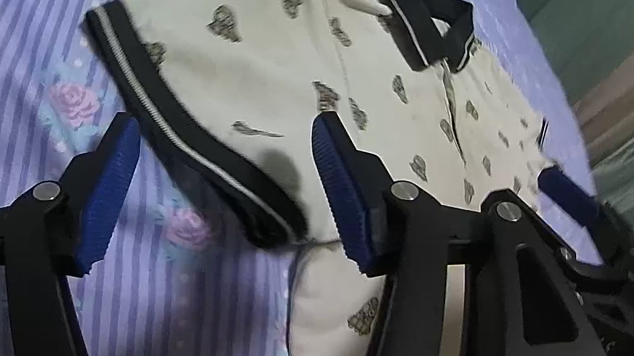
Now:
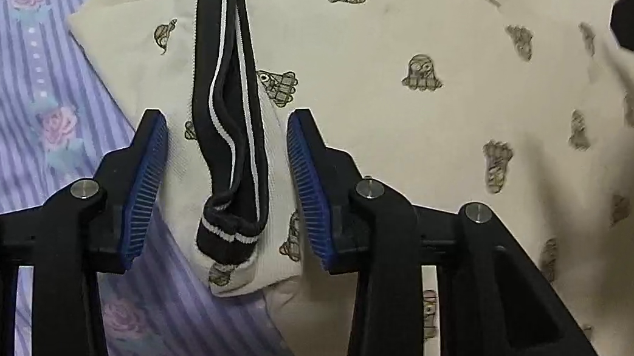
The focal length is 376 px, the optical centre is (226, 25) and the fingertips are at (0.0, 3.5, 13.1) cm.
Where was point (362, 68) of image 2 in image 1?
[395, 140]
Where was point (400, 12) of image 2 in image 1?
[419, 125]
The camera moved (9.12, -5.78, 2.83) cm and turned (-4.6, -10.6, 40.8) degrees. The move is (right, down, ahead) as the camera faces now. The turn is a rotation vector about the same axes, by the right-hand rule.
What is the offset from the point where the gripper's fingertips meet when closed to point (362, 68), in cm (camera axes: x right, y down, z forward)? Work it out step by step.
Match in image 1: (395, 140)
Lens distortion: too large to triangulate
Estimated depth ≈ 14.8 cm
Right of the camera ≈ 5.6 cm
Down from the camera ≈ 1.8 cm
From the fingertips = (right, down, depth) − fingertips = (5.6, 1.8, 14.8) − (0.0, 3.5, 13.1) = (5.6, -1.7, 1.7) cm
Between the fingers? no
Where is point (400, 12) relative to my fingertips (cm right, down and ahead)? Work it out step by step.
Match in image 1: (419, 125)
Lens distortion: too large to triangulate
Estimated depth ≈ 16.7 cm
Right of the camera ≈ 8.4 cm
Down from the camera ≈ -0.6 cm
From the fingertips = (right, down, depth) − fingertips = (8.4, -0.6, 16.7) − (0.0, 3.5, 13.1) = (8.4, -4.1, 3.6) cm
Between the fingers? no
